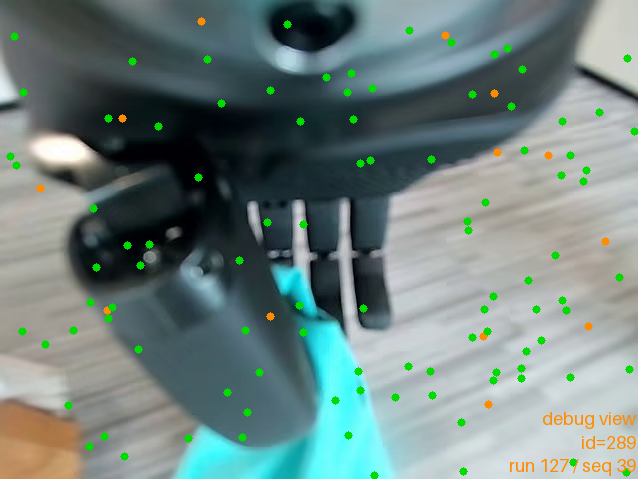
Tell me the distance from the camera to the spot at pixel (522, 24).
about 5.2 centimetres
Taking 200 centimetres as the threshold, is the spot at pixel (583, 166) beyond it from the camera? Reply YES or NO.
NO
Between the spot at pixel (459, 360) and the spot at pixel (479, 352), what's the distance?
about 5.2 centimetres
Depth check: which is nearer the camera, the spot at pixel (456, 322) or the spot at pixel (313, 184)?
the spot at pixel (313, 184)
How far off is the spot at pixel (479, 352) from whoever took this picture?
about 68.2 centimetres
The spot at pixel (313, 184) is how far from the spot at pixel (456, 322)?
about 76.2 centimetres
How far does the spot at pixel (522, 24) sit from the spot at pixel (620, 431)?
about 87.9 centimetres
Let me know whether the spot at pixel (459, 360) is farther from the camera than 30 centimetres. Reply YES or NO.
YES
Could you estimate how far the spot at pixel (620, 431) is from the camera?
about 58.7 centimetres
